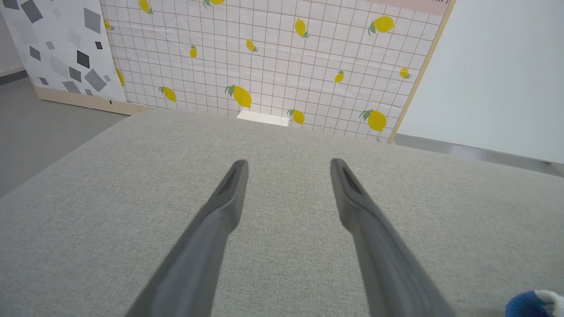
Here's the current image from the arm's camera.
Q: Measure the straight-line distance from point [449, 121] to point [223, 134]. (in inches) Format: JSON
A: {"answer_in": 46.0}
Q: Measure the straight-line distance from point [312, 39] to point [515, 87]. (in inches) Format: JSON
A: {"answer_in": 38.8}
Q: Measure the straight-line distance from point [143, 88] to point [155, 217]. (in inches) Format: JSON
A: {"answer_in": 37.7}
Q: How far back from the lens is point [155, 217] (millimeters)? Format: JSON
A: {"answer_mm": 235}
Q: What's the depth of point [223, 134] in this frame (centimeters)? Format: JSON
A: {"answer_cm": 39.4}
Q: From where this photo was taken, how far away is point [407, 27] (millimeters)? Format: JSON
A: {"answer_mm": 721}
